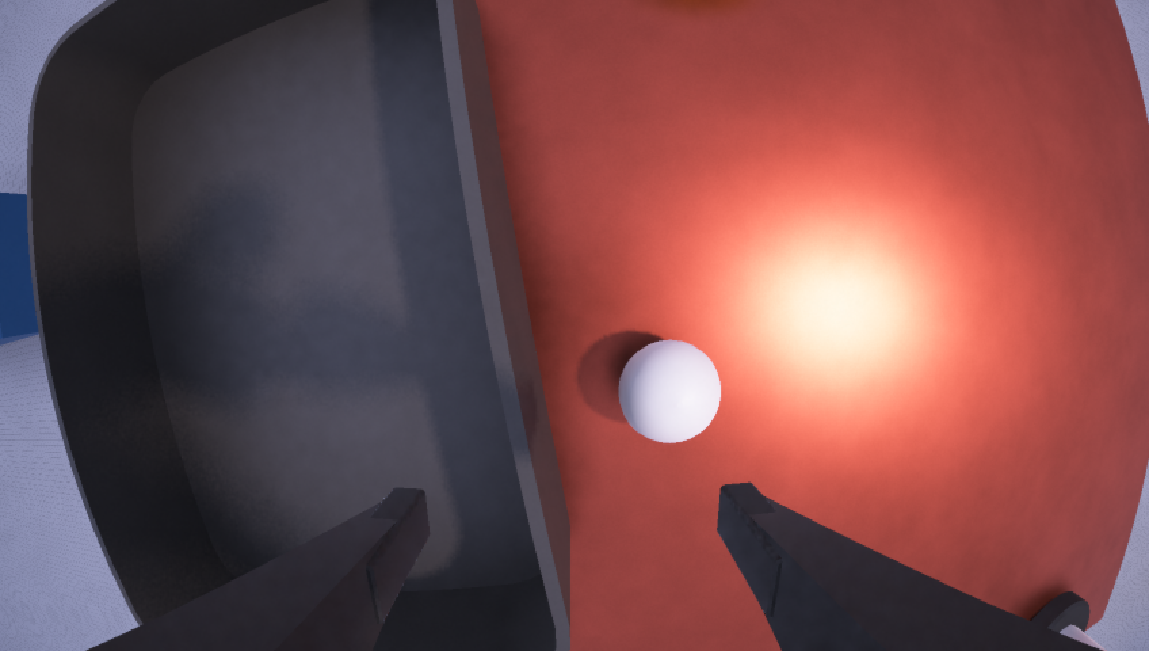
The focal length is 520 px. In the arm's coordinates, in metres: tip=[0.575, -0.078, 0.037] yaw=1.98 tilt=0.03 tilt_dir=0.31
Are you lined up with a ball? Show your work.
Ball: pixel (670, 391)
Spot straight below the gripper: (572, 388)
Error right in the image ≈ 0.034 m
Error up in the image ≈ 0.008 m
Image right, in the arm's axes = (cos(yaw), sin(yaw)) = (cos(1.98), sin(1.98)) = (-0.398, 0.917)
Image up, in the arm's axes = (-sin(yaw), cos(yaw)) = (-0.917, -0.398)
Move = error right · image right + error up · image up = 0.034 · (-0.398, 0.917) + 0.008 · (-0.917, -0.398) = (-0.021, 0.028) m
New position = tip + move = (0.575, -0.078) + (-0.021, 0.028) = (0.554, -0.050) m
Distance to move = √((-0.021)² + 0.028²) = 0.035 m
Lined up (within 0.02 m)? 0.035 ≥ 0.02, so no
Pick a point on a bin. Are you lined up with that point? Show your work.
Bin: pixel (294, 304)
Spot straight below the gripper: (572, 388)
Error right in the image ≈ -0.125 m
Error up in the image ≈ 0.039 m
Image right, in the arm's axes = (cos(yaw), sin(yaw)) = (cos(1.98), sin(1.98)) = (-0.398, 0.917)
Image up, in the arm's axes = (-sin(yaw), cos(yaw)) = (-0.917, -0.398)
Move = error right · image right + error up · image up = -0.125 · (-0.398, 0.917) + 0.039 · (-0.917, -0.398) = (0.014, -0.130) m
New position = tip + move = (0.575, -0.078) + (0.014, -0.130) = (0.589, -0.208) m
Distance to move = √(0.014² + (-0.130)²) = 0.131 m
Lined up (within 0.02 m)? 0.131 ≥ 0.02, so no
